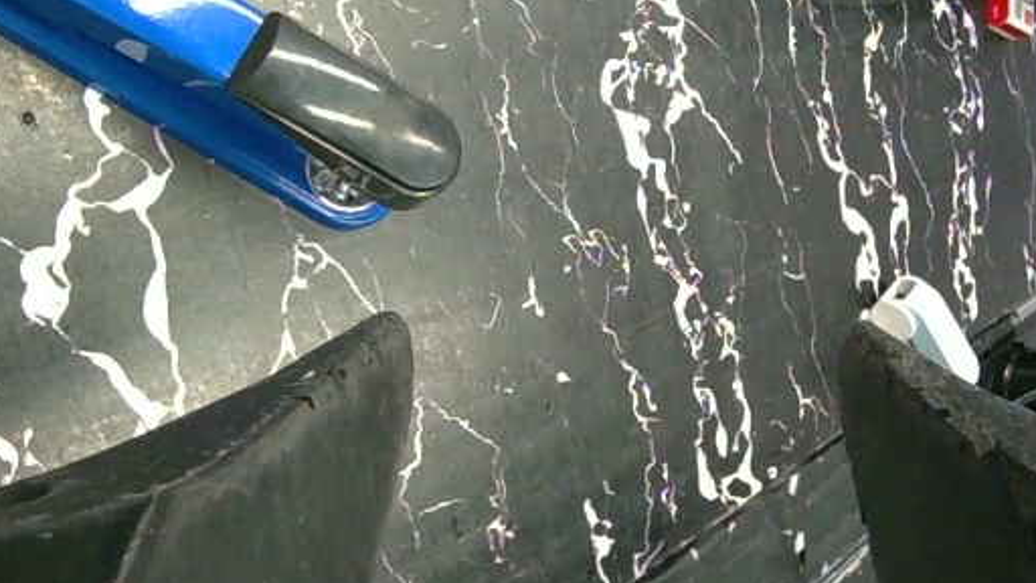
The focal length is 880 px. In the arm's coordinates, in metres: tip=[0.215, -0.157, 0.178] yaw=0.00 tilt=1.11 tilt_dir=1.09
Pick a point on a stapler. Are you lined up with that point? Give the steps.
Stapler: pixel (296, 118)
Where the gripper would land if it went straight down: (264, 302)
Offset right in the image ≈ -0.013 m (measured parallel to the ground, though from here the point appears right of the landing spot)
Offset up in the image ≈ 0.049 m
Image right, in the arm's axes = (cos(yaw), sin(yaw)) = (cos(0.00), sin(0.00)) = (1.000, 0.000)
Image up, in the arm's axes = (-sin(yaw), cos(yaw)) = (0.000, 1.000)
Move = offset right × image right + offset up × image up = -0.013 × (1.000, 0.000) + 0.049 × (0.000, 1.000) = (-0.013, 0.049) m
New position = tip + move = (0.215, -0.157) + (-0.013, 0.049) = (0.202, -0.108) m
Length of the move = √((-0.013)² + 0.049²) = 0.051 m
Lined up (within 0.02 m)? 0.051 ≥ 0.02, so no
